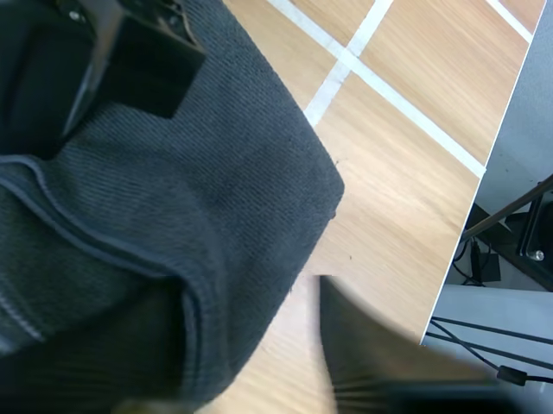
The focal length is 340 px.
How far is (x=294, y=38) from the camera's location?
0.23 metres

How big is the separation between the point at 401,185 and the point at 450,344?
22.71 inches

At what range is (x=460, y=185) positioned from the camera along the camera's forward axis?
26.1 centimetres

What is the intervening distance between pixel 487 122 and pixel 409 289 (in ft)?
0.54

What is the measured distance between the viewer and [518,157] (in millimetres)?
846

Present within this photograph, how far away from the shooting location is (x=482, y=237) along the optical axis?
122.2 centimetres

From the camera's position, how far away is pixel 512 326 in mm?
609

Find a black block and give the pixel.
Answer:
(130, 59)

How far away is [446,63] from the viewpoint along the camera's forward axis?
27.7 cm

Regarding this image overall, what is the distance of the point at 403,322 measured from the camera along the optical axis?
0.22m

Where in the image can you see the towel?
(199, 198)

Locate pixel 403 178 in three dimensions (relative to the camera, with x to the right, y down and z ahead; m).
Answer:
(0.088, -0.020, 0.242)

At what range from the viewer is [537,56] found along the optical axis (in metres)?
0.61

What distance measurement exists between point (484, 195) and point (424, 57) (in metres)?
0.92

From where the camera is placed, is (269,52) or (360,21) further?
(360,21)

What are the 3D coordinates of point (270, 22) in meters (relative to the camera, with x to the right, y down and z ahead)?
(-0.008, -0.122, 0.223)

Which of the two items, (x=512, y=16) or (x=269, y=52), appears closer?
(x=269, y=52)

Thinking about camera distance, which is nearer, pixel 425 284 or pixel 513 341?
pixel 425 284

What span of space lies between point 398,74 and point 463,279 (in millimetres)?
1132
